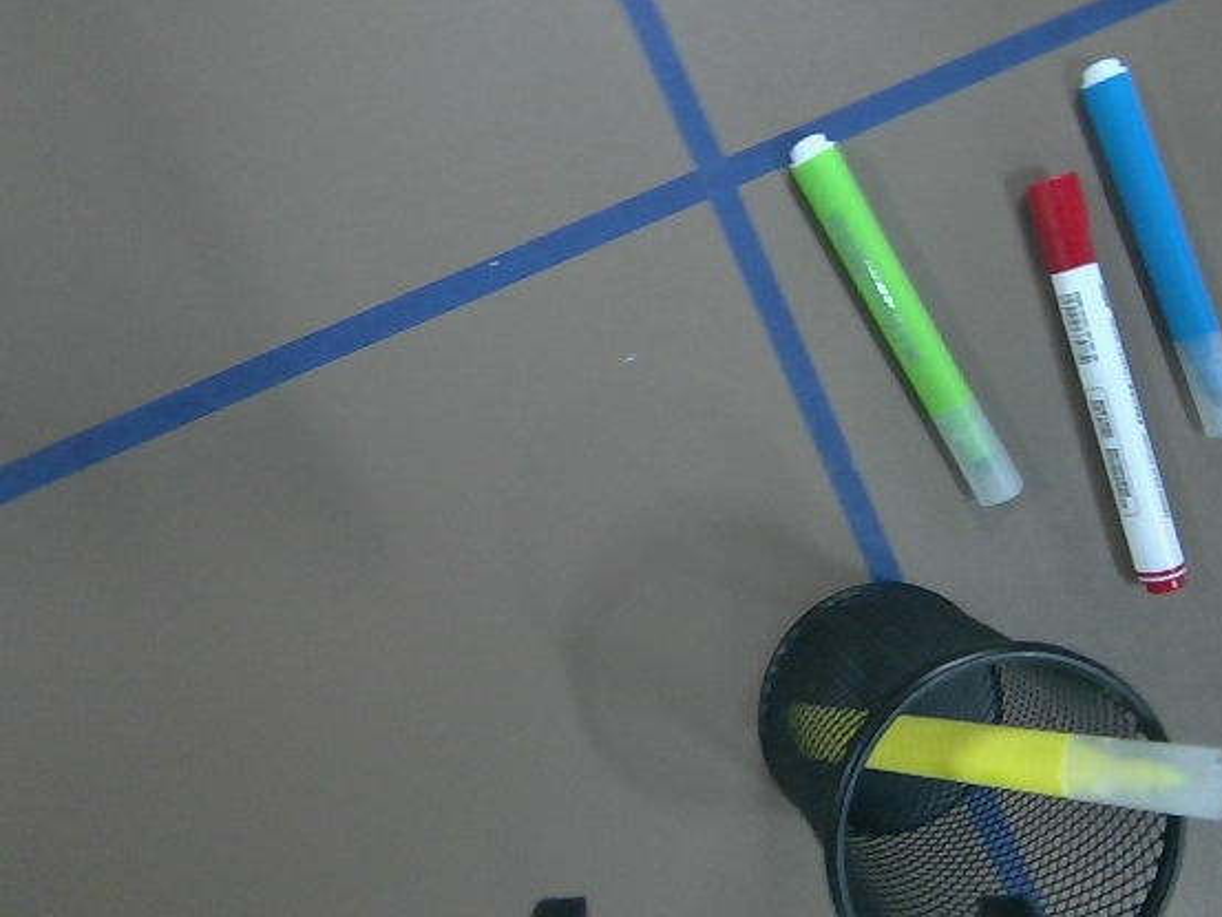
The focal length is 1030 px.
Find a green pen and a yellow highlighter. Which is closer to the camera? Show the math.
Green pen: at (827, 182), depth: about 32.2 cm
Yellow highlighter: at (1145, 774), depth: about 23.5 cm
Comparison: 23.5 < 32.2
Closer: yellow highlighter
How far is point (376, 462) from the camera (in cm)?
31.3
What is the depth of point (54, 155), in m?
0.30
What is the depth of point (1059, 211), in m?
0.34
